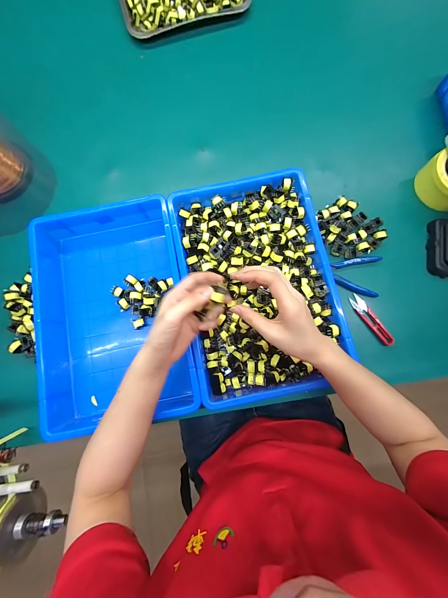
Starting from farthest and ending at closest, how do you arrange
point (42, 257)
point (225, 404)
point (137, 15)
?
point (137, 15)
point (42, 257)
point (225, 404)

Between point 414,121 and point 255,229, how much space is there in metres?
0.408

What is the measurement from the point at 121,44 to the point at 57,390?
734 millimetres

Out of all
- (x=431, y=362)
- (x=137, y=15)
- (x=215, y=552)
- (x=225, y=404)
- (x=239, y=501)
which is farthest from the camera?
(x=431, y=362)

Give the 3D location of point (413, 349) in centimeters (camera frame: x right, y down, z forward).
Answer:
(53.3, 14.2, 67.2)

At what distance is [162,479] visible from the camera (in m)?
1.074

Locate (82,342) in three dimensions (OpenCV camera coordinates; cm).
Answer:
(-25.8, 7.9, 43.7)

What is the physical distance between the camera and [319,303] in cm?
38.6

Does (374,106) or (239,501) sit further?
(374,106)

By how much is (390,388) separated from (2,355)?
0.691 meters

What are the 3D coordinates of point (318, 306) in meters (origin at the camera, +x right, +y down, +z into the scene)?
(0.152, 0.011, 0.383)

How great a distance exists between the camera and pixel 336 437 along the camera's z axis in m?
0.484

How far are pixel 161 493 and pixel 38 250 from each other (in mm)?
1136

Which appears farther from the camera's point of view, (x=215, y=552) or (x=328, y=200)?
(x=328, y=200)

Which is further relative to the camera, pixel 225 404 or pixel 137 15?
pixel 137 15

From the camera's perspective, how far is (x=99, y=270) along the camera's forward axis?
46.3 centimetres

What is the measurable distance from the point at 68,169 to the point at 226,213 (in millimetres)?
354

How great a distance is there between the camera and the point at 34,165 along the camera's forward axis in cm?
48.6

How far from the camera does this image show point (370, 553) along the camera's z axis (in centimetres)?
19.6

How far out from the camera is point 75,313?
0.445m

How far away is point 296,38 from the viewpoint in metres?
0.534

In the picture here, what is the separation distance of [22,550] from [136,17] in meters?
1.031

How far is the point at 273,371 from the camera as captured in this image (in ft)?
1.242
